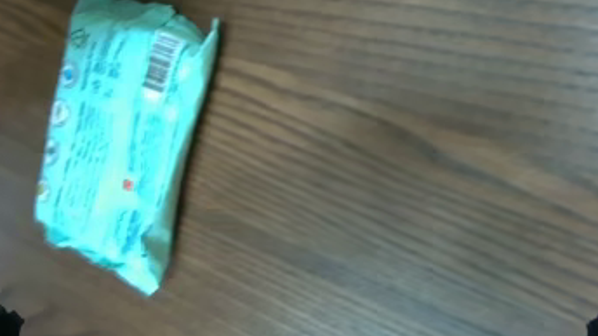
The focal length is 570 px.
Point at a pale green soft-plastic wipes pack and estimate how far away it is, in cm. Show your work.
Pixel: (138, 60)
Edges: (92, 259), (151, 3)
Apparent size = sqrt((151 - 92)^2 + (259 - 3)^2) = 263 px
Actual size: about 12.5 cm
Distance = focal length * actual size / apparent size = 570 * 12.5 / 263 = 27.1 cm
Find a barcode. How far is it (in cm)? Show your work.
Pixel: (169, 44)
Edges: (149, 90), (171, 35)
Apparent size = sqrt((171 - 149)^2 + (90 - 35)^2) = 59 px
Actual size: about 2.6 cm
Distance = focal length * actual size / apparent size = 570 * 2.6 / 59 = 25.1 cm
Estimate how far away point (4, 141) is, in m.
0.316
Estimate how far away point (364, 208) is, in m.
0.243
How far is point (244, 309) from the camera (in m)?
0.270
